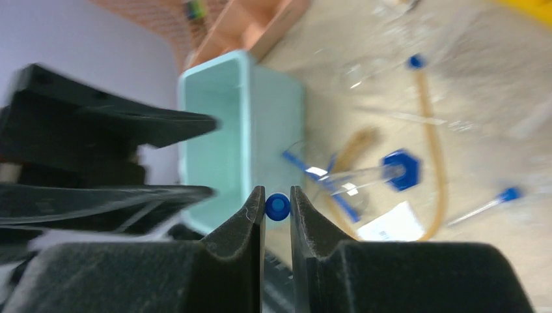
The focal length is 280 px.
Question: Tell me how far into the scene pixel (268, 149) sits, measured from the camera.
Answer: 42.6 cm, roughly.

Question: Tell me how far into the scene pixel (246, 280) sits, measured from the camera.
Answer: 5.4 cm, roughly.

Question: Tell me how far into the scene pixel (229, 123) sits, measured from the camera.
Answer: 59.5 cm, roughly.

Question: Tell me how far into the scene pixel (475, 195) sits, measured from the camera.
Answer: 32.2 cm, roughly.

